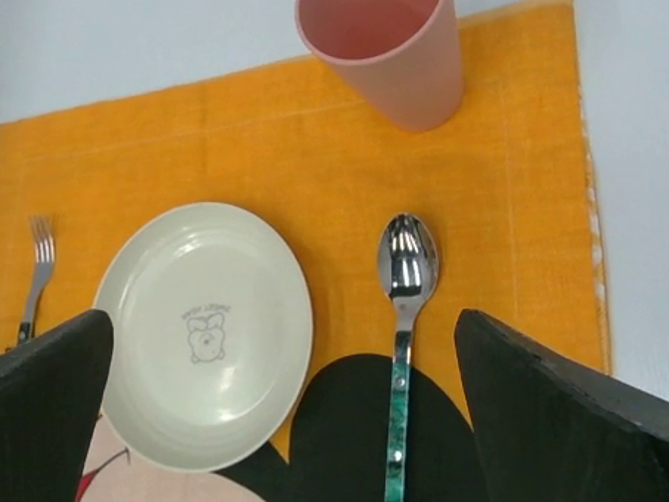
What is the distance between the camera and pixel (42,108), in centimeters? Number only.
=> 58.1
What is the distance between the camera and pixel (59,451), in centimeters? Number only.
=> 11.3
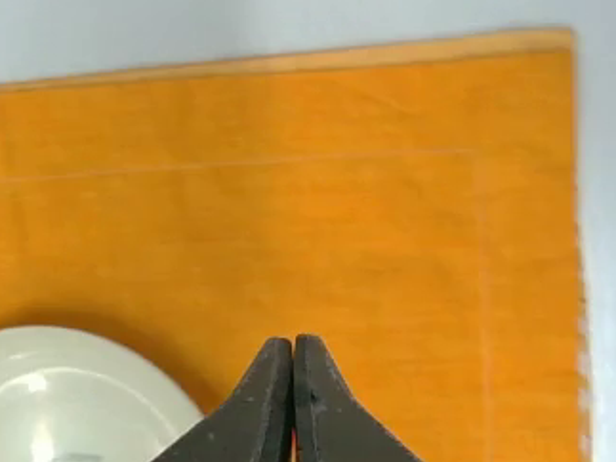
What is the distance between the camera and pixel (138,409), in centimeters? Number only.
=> 39.9
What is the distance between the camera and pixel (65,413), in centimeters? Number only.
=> 40.5
